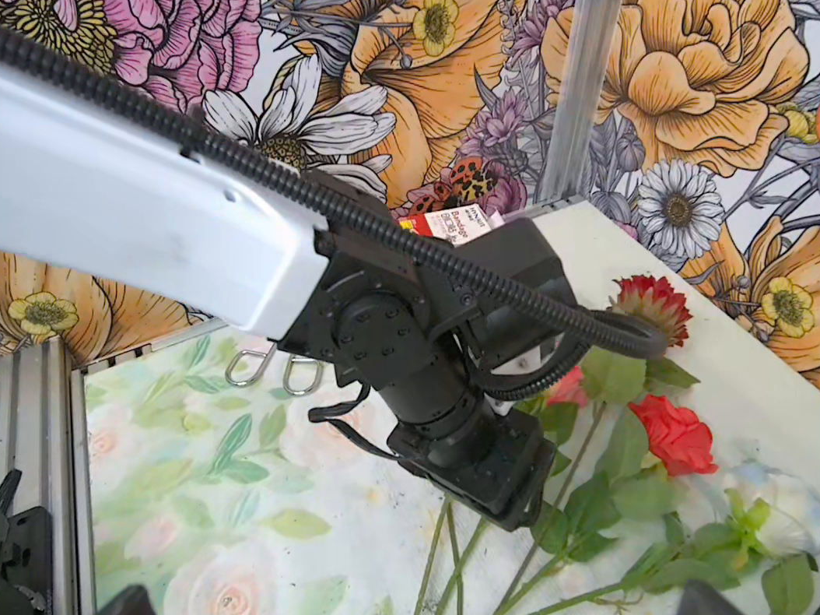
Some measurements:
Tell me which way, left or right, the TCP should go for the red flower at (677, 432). Right
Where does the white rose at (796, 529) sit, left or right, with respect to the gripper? Right
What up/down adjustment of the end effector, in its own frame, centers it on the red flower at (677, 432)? 20.9 cm down
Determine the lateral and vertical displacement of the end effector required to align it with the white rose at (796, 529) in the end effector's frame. 29.5 cm right, 23.6 cm down
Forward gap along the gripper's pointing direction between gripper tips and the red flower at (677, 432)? 30.4 cm
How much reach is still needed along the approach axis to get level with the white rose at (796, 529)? 23.0 cm
